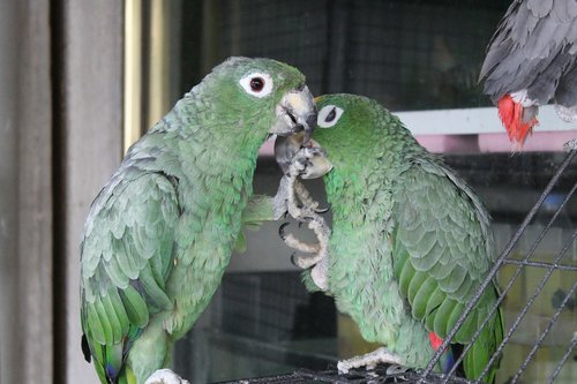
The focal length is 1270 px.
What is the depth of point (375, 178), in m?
1.14
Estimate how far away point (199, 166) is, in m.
1.09
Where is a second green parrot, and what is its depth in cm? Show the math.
Pixel: (402, 240)
Edge pixels: (342, 95), (471, 378)
Size in pixels = sqrt((471 - 342)^2 + (378 - 95)^2) = 311 px
Real size: about 28.0 cm
Distance from the camera = focal length * real size / size in pixels = 1270 * 28.0 / 311 = 114.3 cm
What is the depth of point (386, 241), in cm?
112.9
